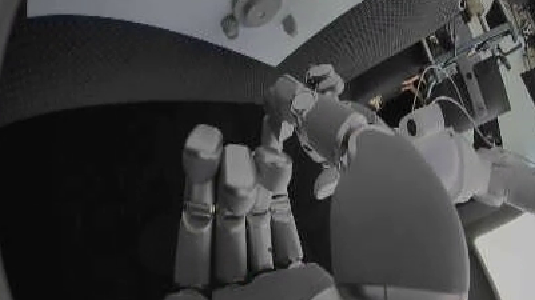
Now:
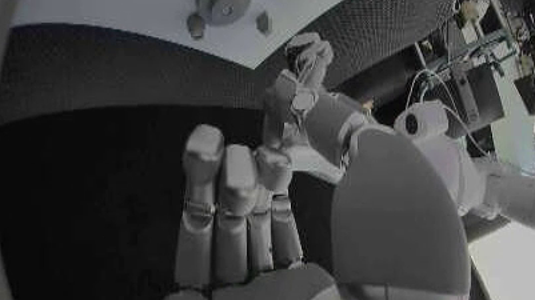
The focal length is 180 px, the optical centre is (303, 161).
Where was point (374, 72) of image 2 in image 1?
[382, 68]
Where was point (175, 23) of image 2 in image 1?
[212, 24]
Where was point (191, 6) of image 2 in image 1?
[227, 8]
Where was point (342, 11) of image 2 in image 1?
[357, 13]
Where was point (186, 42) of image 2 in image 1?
[218, 41]
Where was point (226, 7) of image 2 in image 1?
[260, 11]
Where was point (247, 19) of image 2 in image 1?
[276, 21]
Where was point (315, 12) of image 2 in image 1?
[335, 14]
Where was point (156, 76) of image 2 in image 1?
[186, 74]
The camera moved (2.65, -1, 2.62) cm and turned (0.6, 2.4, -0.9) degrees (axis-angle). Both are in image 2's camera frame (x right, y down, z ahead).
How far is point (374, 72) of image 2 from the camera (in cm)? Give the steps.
In image 1: (382, 68)
Lens distortion: too large to triangulate
Estimated depth ~ 119.8 cm
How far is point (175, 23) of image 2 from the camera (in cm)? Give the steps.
In image 1: (212, 24)
Lens distortion: too large to triangulate
Estimated depth ~ 15.2 cm
